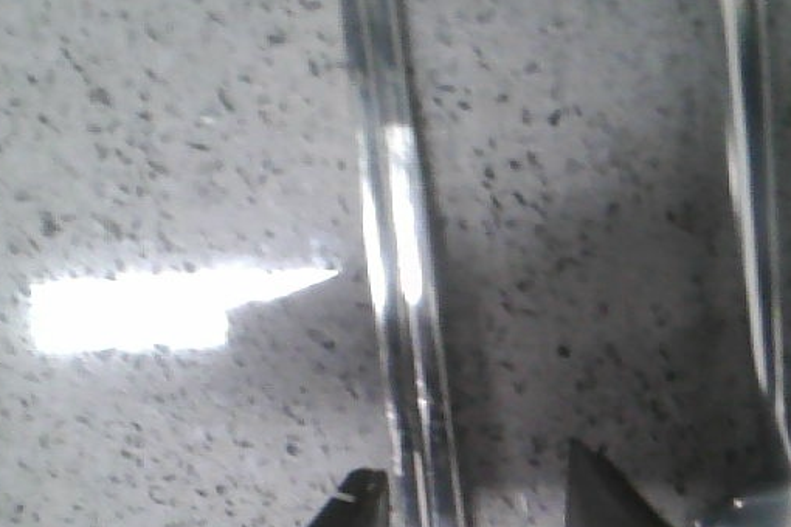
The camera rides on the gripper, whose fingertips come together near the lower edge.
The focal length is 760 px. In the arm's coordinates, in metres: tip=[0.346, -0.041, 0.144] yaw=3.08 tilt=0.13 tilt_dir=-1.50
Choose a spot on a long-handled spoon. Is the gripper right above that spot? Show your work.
Long-handled spoon: pixel (768, 334)
Spot straight below the gripper: (488, 445)
Error right in the image ≈ 0.051 m
Error up in the image ≈ 0.020 m
Image right, in the arm's axes = (cos(yaw), sin(yaw)) = (cos(3.08), sin(3.08)) = (-0.998, 0.062)
Image up, in the arm's axes = (-sin(yaw), cos(yaw)) = (-0.062, -0.998)
Move = error right × image right + error up × image up = 0.051 × (-0.998, 0.062) + 0.020 × (-0.062, -0.998) = (-0.052, -0.017) m
Goal = tip + move = (0.346, -0.041) + (-0.052, -0.017) = (0.294, -0.058) m
Distance to move = √((-0.052)² + (-0.017)²) = 0.055 m
Lined up (within 0.02 m)? 0.055 ≥ 0.02, so no
